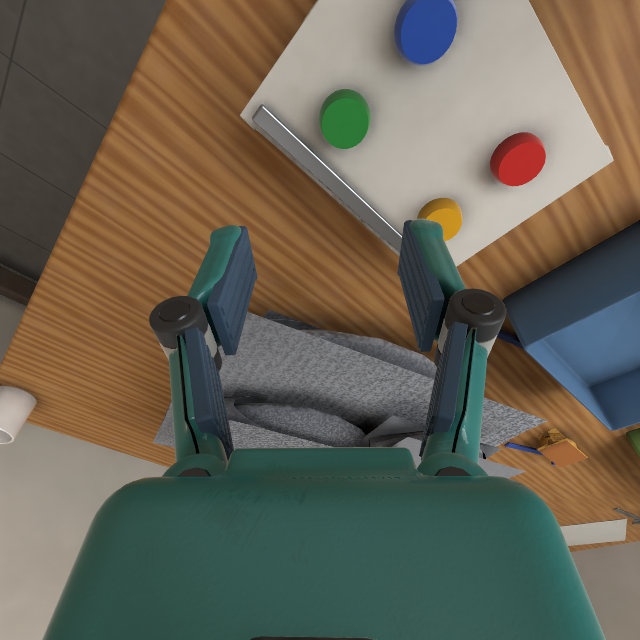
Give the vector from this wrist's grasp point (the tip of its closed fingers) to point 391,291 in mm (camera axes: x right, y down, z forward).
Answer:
(109, -25, 428)

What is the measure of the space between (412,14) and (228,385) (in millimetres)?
517

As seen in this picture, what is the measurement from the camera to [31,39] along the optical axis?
0.930m

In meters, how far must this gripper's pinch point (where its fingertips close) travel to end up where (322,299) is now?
0.443

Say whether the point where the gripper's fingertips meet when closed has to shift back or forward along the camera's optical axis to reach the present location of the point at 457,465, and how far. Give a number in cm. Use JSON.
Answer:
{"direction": "back", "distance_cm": 6.7}

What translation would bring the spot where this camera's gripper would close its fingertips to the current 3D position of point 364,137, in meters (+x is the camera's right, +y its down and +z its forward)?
(0.040, -0.152, 0.205)

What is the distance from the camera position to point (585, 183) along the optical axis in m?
0.436

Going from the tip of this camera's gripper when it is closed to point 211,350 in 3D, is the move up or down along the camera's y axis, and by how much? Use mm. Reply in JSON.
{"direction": "down", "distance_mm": 29}

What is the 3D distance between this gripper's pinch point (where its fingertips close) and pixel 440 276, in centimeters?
4.4

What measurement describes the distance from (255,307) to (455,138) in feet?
1.226

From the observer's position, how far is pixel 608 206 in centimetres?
45.7

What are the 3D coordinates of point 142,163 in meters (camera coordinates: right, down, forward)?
(-0.211, -0.186, 0.430)

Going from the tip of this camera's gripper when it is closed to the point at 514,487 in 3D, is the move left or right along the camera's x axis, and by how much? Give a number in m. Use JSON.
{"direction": "right", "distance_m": 0.027}

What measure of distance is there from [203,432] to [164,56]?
41.4cm

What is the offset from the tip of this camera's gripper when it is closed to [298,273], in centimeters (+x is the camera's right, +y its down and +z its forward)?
(-3.4, -5.0, 40.7)

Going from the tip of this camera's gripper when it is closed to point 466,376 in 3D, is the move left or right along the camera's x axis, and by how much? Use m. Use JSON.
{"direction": "right", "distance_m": 0.032}

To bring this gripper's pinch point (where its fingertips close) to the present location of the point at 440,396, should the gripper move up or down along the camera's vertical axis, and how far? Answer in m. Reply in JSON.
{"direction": "down", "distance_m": 0.036}

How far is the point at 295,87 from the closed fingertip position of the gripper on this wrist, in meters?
0.265

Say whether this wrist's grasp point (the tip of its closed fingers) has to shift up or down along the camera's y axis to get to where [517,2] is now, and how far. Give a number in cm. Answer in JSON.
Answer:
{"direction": "up", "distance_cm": 22.5}

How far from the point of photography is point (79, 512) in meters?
1.209
